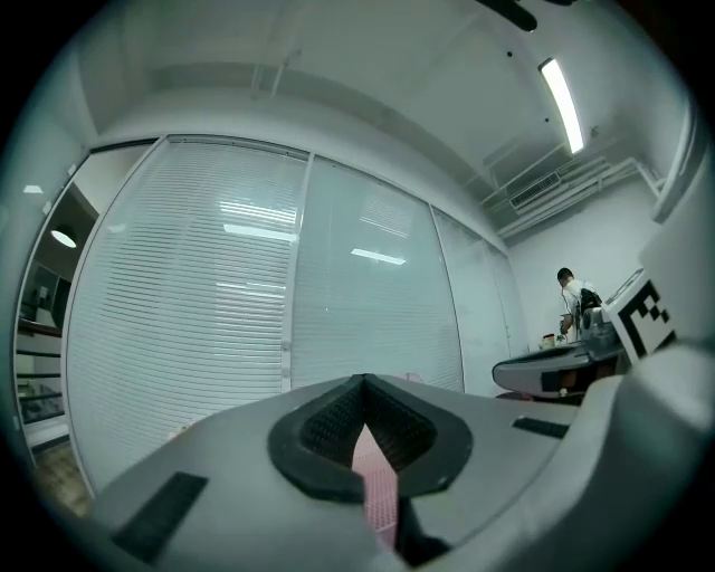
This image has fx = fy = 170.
[request] I want to know how far point (478, 352) is from the camera. (in cm) Round it. Answer in JSON.
[reply] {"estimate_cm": 115}
[request] I want to know how far point (244, 314) is from the camera. (in cm) Round it. Answer in JSON.
[reply] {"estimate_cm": 55}
[request] I want to know how far point (345, 373) is from the camera. (in cm) Round it. Answer in JSON.
[reply] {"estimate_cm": 66}
[request] I want to know how far point (492, 246) is from the camera. (in cm) Round it. Answer in JSON.
[reply] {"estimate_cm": 211}
[request] I want to know how far point (479, 353) is from the camera. (in cm) Round it. Answer in JSON.
[reply] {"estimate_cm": 116}
[request] I want to know how far point (236, 273) is from the camera. (in cm) Round it. Answer in JSON.
[reply] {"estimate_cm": 58}
